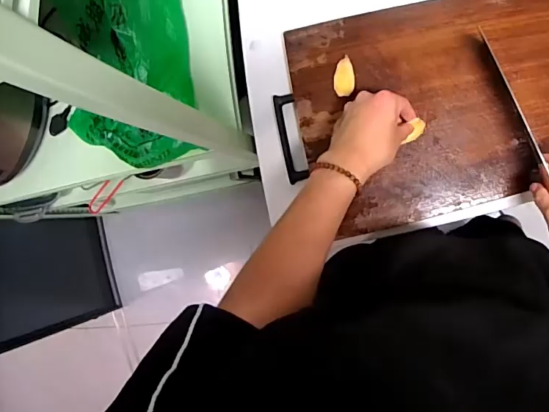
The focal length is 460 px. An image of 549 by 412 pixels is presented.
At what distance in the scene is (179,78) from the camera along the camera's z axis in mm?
663

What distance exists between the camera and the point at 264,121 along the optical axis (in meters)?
0.644

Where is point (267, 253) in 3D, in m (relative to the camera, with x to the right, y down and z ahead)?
(-0.008, 0.044, 0.427)

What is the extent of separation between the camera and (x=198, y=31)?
69.4 centimetres

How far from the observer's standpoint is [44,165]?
0.811 metres

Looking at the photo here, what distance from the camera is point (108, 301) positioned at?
1630 millimetres

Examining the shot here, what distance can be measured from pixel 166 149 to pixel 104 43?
0.724ft

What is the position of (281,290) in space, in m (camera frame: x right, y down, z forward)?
(0.003, 0.073, 0.394)

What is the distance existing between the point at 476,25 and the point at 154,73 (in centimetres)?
46.7

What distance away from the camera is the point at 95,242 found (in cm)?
160.4

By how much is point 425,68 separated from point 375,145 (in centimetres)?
17.5

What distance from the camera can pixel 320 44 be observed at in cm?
59.6

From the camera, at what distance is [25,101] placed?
673mm

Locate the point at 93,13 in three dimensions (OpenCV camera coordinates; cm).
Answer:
(-32.2, -28.5, 66.5)

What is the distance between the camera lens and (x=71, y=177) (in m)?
0.840
